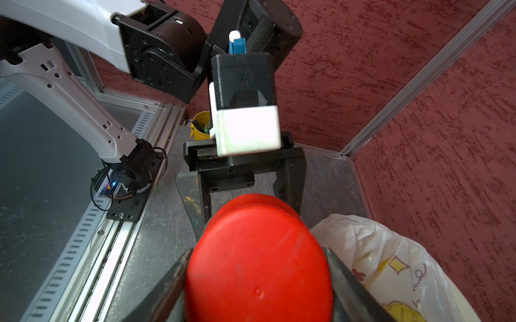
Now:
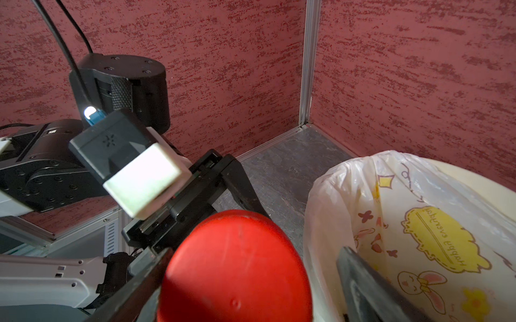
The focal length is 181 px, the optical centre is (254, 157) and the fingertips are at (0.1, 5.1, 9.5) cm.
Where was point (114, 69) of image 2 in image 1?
[266, 6]
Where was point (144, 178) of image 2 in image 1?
[251, 128]
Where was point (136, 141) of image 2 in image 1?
[263, 92]
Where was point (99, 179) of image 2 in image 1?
[218, 103]
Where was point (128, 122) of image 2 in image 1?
[266, 71]
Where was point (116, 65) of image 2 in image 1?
[269, 2]
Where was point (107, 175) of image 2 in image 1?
[225, 105]
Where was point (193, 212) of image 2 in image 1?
[240, 171]
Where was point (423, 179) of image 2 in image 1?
[433, 291]
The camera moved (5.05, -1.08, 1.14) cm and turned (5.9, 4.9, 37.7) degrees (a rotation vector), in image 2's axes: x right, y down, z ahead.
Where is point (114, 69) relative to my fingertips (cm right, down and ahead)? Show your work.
Same point in image 1: (266, 6)
Lens distortion: small, but non-square pixels can throw off triangulation
Depth by eye ≈ 15.0 cm
Right of the camera ≈ -11.7 cm
Down from the camera ≈ -6.8 cm
From the fingertips = (right, down, depth) - fingertips = (-11.7, -6.8, 15.0) - (0.1, 5.1, 9.5) = (-11.8, -11.9, 5.5) cm
Between the fingers? no
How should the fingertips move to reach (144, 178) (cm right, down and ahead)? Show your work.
Same point in image 1: (251, 128)
Lens distortion: small
Without the rotation = (251, 128) rotated by (-5.9, -4.9, -37.7) degrees = (225, 158)
Shift in x = 225 - 144 = 81 px
Pixels from centre = 225 - 254 = -29 px
Depth = (focal length * move right - pixels from centre * move ahead) / shift = (181 * 5.05 - (-29) * 1.14) / 81 = (914.05 - (-33.06)) / 81 = 947.11 / 81 = 11.7 cm
Right of the camera ≈ -7.1 cm
Down from the camera ≈ 1.2 cm
From the fingertips = (right, down, depth) - fingertips = (-7.1, 1.2, 11.7) - (0.1, 5.1, 9.5) = (-7.2, -3.9, 2.2) cm
Between the fingers? no
